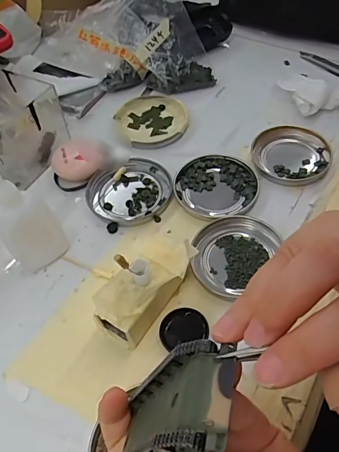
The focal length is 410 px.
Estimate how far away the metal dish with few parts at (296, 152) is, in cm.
41.5
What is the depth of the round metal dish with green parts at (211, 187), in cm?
39.1
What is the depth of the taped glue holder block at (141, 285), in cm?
30.6
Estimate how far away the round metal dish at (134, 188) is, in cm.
39.0
